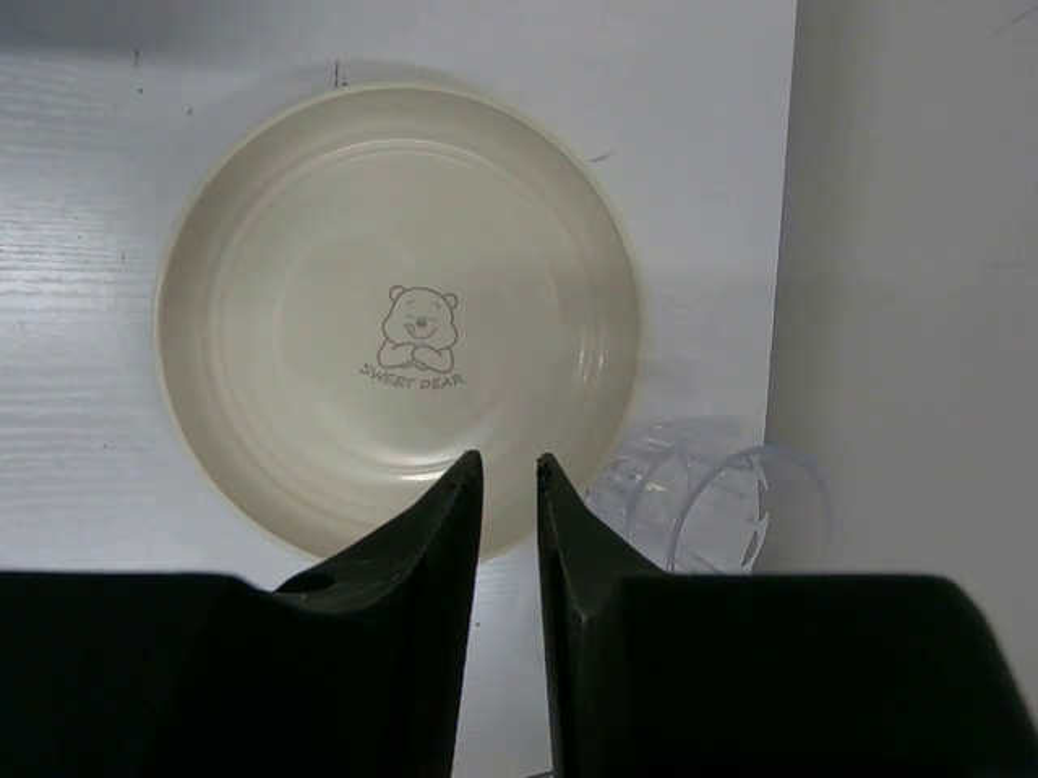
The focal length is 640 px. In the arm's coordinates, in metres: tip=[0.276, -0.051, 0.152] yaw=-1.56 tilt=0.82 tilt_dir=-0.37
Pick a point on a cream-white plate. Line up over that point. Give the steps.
Cream-white plate: pixel (398, 290)
Spot straight below the gripper: (405, 393)
Offset right in the picture ≈ -0.003 m
Offset up in the picture ≈ 0.044 m
Picture right, in the arm's axes = (cos(yaw), sin(yaw)) = (cos(-1.56), sin(-1.56)) = (0.011, -1.000)
Picture up, in the arm's axes = (-sin(yaw), cos(yaw)) = (1.000, 0.011)
Move = offset right · picture right + offset up · picture up = -0.003 · (0.011, -1.000) + 0.044 · (1.000, 0.011) = (0.044, 0.003) m
Goal = tip + move = (0.276, -0.051) + (0.044, 0.003) = (0.320, -0.048) m
Length of the move = √(0.044² + 0.003²) = 0.044 m
Lined up before moving (within 0.02 m)? 0.044 ≥ 0.02, so no
